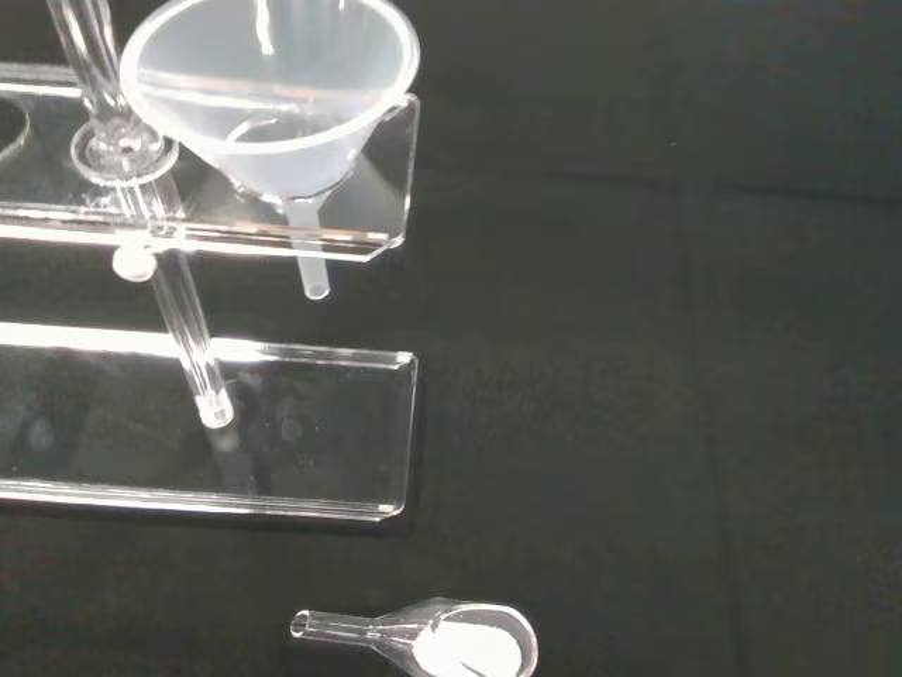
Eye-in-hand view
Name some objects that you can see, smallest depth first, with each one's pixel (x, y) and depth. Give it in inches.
small glass weighing funnel: [282, 98], 11.4 in
clear glass tube: [120, 141], 11.5 in
clear glass tube: [174, 288], 13.6 in
small glass weighing funnel: [436, 636], 14.9 in
clear acrylic rack: [183, 418], 17.5 in

